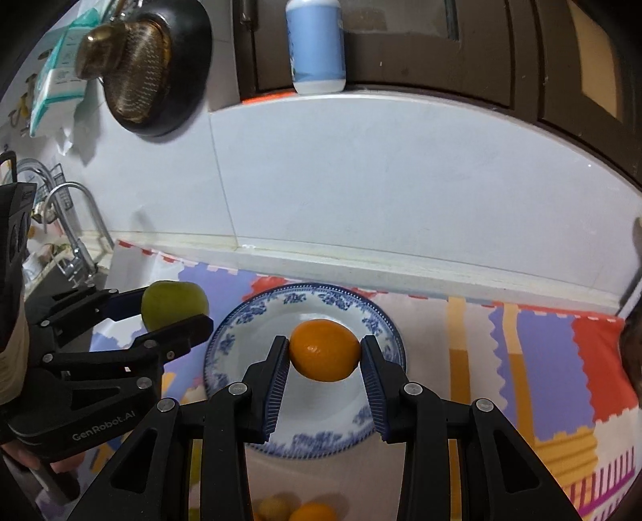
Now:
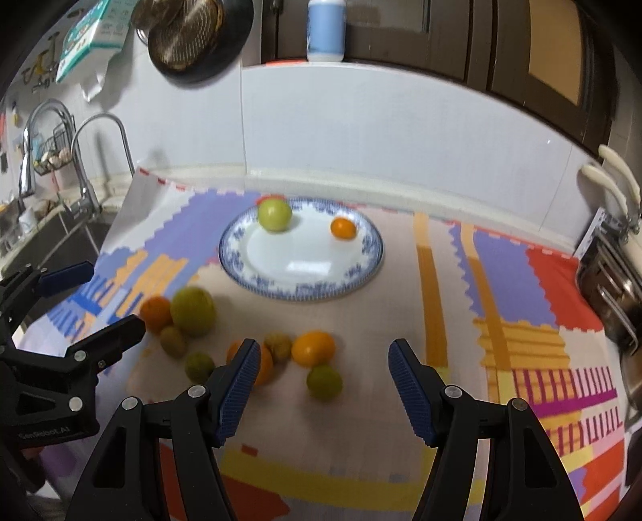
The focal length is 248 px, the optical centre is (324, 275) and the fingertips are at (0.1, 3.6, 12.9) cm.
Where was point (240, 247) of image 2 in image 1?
[229, 364]
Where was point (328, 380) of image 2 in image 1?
out of view
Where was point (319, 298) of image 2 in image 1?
[321, 455]
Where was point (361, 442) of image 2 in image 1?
out of view
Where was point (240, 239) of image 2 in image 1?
[229, 352]
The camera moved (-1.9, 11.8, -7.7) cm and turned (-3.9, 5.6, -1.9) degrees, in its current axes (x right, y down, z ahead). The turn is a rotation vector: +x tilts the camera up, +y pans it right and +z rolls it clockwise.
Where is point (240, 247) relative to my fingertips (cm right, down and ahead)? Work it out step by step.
In image 1: (229, 364)
Lens distortion: too large to triangulate
Estimated depth ~ 31.6 cm
Right of the camera ~ -11.2 cm
Down from the camera ~ -3.8 cm
From the fingertips = (right, down, depth) - fingertips = (-11.2, -3.8, 31.6) - (0.1, 3.6, 12.9) = (-11.3, -7.4, 18.7) cm
Would closing now pinch that exact spot? no
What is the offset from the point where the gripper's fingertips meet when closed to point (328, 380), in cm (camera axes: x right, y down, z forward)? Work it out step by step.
In image 1: out of view, so can't triangulate
Estimated depth ~ 18.0 cm
Right of the camera ~ 0.3 cm
Down from the camera ~ 8.1 cm
From the fingertips = (right, down, depth) - fingertips = (0.3, 8.1, 18.0) - (0.1, 3.6, 12.9) = (0.2, 4.5, 5.1) cm
Would closing now pinch that exact spot? no
